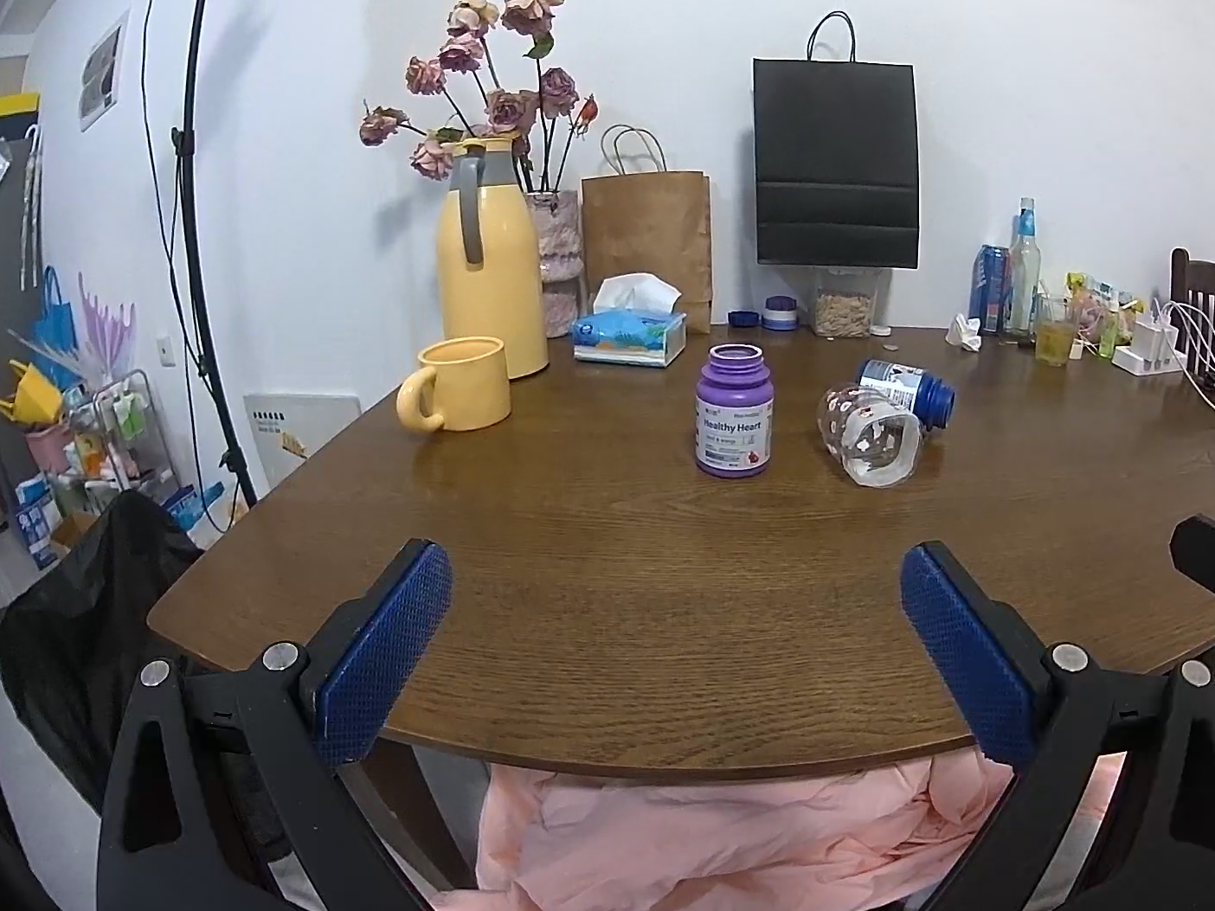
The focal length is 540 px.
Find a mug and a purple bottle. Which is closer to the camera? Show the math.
Mug: pixel (463, 375), depth ≈ 49.6 cm
Purple bottle: pixel (732, 387), depth ≈ 40.7 cm
Depths: 40.7 < 49.6
Closer: purple bottle
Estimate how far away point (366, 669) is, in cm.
6.7
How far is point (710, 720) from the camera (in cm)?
21.5
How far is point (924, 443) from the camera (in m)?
0.475
